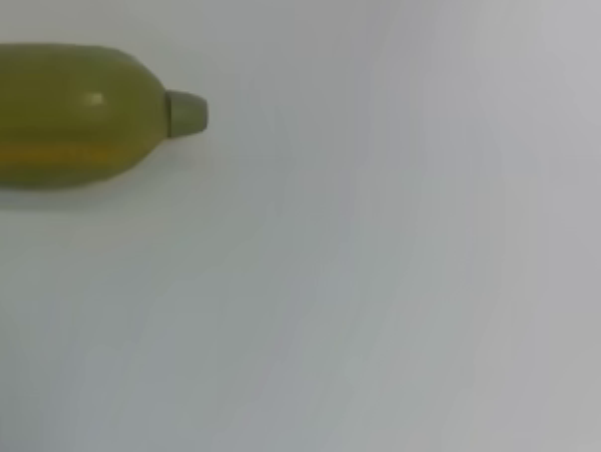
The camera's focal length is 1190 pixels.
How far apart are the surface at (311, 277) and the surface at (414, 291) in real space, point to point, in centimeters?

3.6 centimeters

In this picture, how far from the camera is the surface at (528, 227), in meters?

0.441 meters

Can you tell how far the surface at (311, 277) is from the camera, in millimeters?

418 millimeters

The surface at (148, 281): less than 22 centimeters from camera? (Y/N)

N

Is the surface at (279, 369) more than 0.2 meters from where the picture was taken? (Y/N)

Y

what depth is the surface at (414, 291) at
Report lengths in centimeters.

42.3 centimeters

